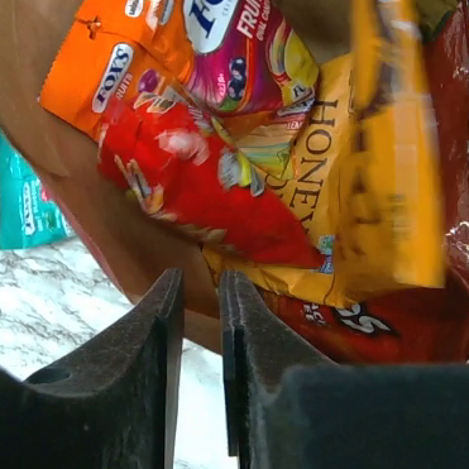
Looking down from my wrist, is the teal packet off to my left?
Yes
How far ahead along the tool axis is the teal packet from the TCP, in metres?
About 0.176 m along the axis.
